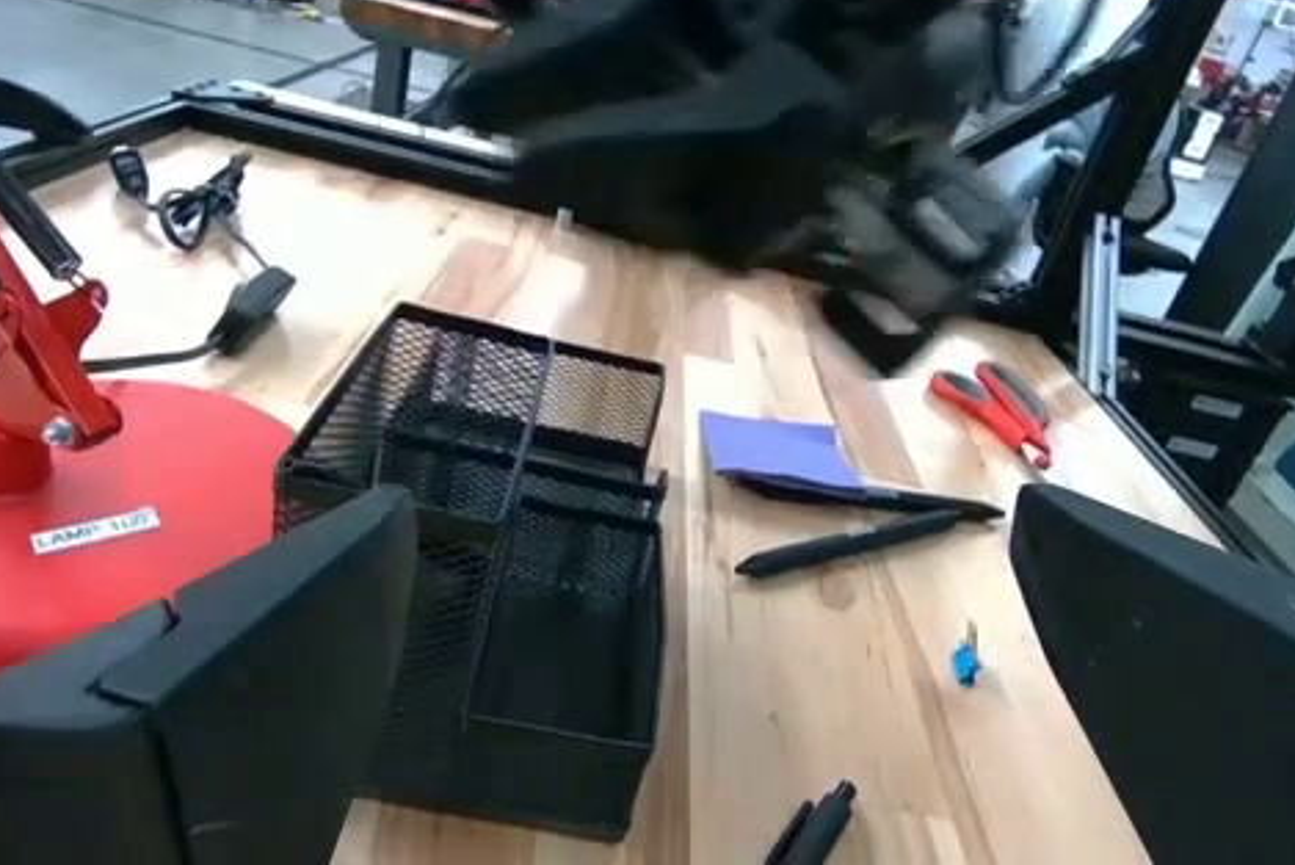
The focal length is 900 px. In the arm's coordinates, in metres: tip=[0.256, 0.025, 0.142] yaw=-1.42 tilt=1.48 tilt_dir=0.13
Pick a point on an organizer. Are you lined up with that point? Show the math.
Organizer: pixel (498, 534)
Spot straight below the gripper: below the image
Error right in the image ~ -0.032 m
Error up in the image ~ 0.095 m
Image right, in the arm's axes = (cos(yaw), sin(yaw)) = (cos(-1.42), sin(-1.42)) = (0.150, -0.989)
Image up, in the arm's axes = (-sin(yaw), cos(yaw)) = (0.989, 0.150)
Move = error right * image right + error up * image up = -0.032 * (0.150, -0.989) + 0.095 * (0.989, 0.150) = (0.089, 0.046) m
New position = tip + move = (0.256, 0.025) + (0.089, 0.046) = (0.345, 0.071) m
Distance to move = sqrt(0.089**2 + 0.046**2) = 0.100 m
Lined up (within 0.02 m)? 0.100 >= 0.02, so no
